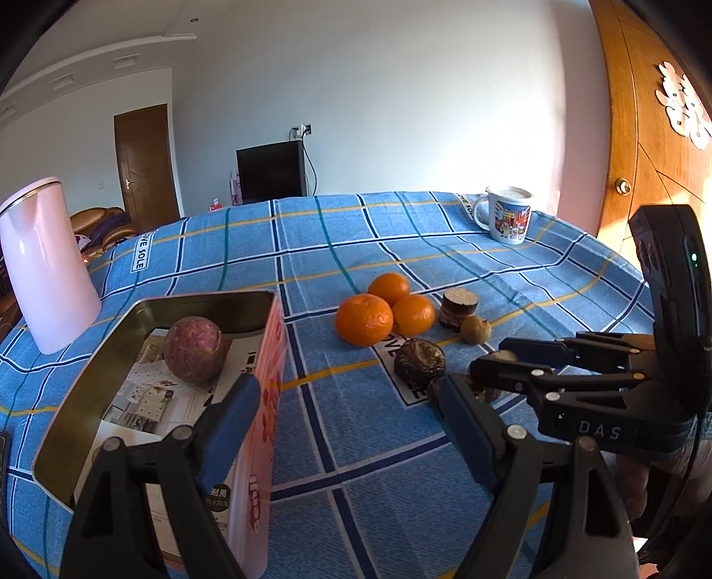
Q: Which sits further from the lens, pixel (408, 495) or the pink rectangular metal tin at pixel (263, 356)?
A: The pink rectangular metal tin at pixel (263, 356).
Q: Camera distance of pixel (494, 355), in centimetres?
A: 16.3 centimetres.
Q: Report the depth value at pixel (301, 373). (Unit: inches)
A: 7.8 inches.
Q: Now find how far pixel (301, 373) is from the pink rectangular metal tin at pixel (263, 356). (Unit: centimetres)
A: 5.4 centimetres.
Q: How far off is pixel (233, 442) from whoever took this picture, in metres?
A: 0.080 metres.
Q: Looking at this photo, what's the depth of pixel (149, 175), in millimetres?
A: 2904 millimetres.
